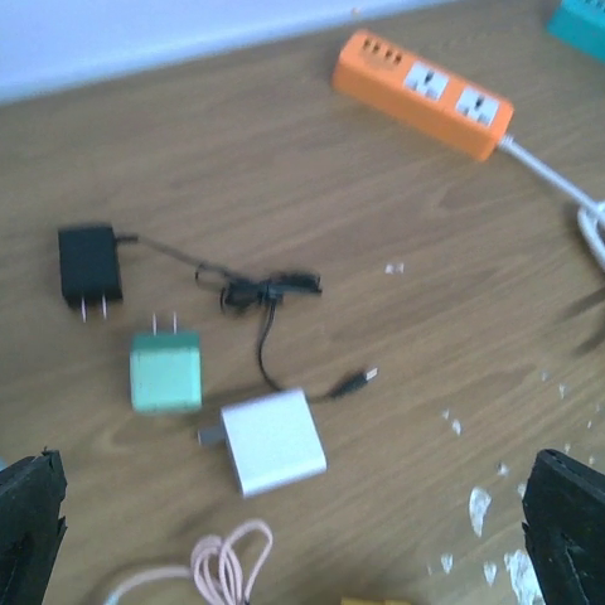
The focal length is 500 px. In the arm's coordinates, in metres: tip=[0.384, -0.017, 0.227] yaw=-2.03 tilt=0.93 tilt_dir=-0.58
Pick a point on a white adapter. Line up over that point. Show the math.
White adapter: at (269, 434)
Where the gripper would land: (237, 533)
Offset right in the picture ≈ 0.016 m
Offset up in the picture ≈ 0.053 m
Picture right, in the arm's axes = (cos(yaw), sin(yaw)) = (cos(-2.03), sin(-2.03)) = (-0.443, -0.896)
Picture up, in the arm's axes = (-sin(yaw), cos(yaw)) = (0.896, -0.443)
Move = offset right × picture right + offset up × picture up = 0.016 × (-0.443, -0.896) + 0.053 × (0.896, -0.443) = (0.040, -0.038) m
New position = tip + move = (0.384, -0.017) + (0.040, -0.038) = (0.424, -0.055) m
Length of the move = √(0.040² + (-0.038)²) = 0.055 m
Lined up before the move (within 0.02 m)? 0.055 ≥ 0.02, so no
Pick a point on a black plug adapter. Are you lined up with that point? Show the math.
Black plug adapter: at (90, 261)
Where the gripper would land: (237, 533)
Offset right in the picture ≈ -0.099 m
Offset up in the picture ≈ 0.158 m
Picture right, in the arm's axes = (cos(yaw), sin(yaw)) = (cos(-2.03), sin(-2.03)) = (-0.443, -0.896)
Picture up, in the arm's axes = (-sin(yaw), cos(yaw)) = (0.896, -0.443)
Move = offset right × picture right + offset up × picture up = -0.099 × (-0.443, -0.896) + 0.158 × (0.896, -0.443) = (0.185, 0.019) m
New position = tip + move = (0.384, -0.017) + (0.185, 0.019) = (0.569, 0.002) m
Length of the move = √(0.185² + 0.019²) = 0.186 m
Lined up (within 0.02 m)? 0.186 ≥ 0.02, so no
